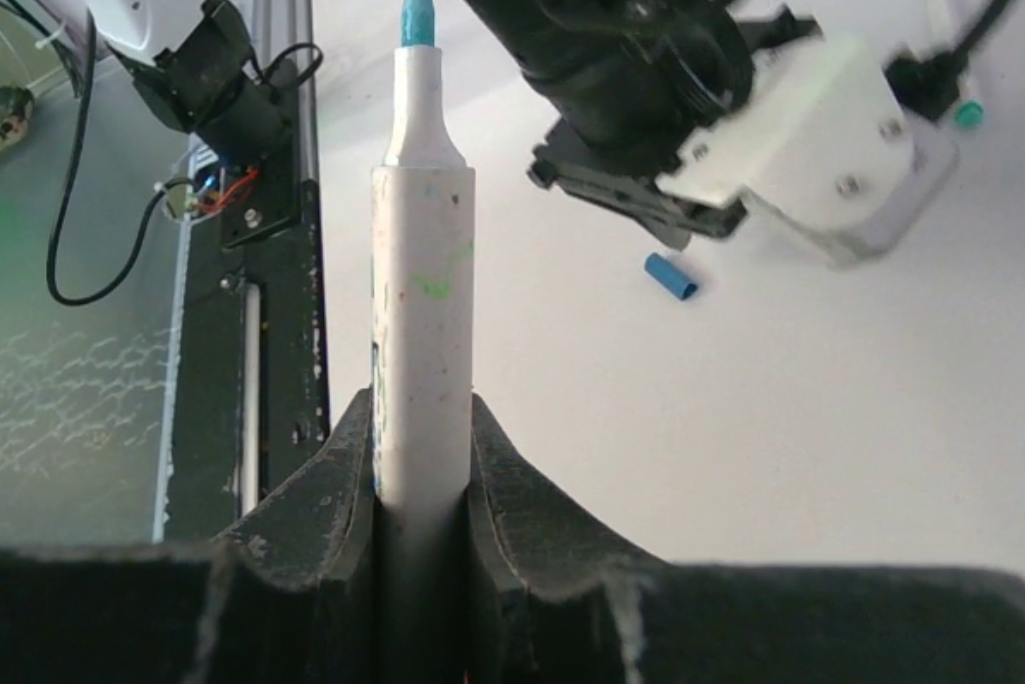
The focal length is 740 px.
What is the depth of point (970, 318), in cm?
33.1
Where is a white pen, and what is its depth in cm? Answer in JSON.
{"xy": [421, 177], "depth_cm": 8.4}
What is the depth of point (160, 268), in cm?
61.0
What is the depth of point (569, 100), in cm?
26.0
